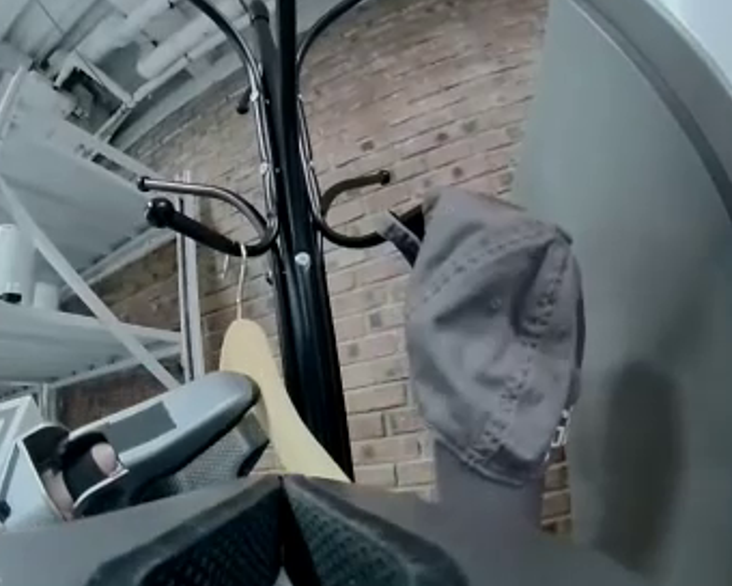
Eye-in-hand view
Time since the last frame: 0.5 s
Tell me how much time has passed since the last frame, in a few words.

0.5 seconds

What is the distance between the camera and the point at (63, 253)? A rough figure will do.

894 mm

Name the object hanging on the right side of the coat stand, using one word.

Cap

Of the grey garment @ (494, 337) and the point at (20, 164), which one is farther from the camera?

the point at (20, 164)

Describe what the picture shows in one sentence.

A grey cap and a light wooden hanger hang from a black coat stand in front of a brick wall, with gripper parts in the foreground and white shelving on the left.

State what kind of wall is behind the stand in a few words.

A brick wall

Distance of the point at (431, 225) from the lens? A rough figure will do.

229 mm

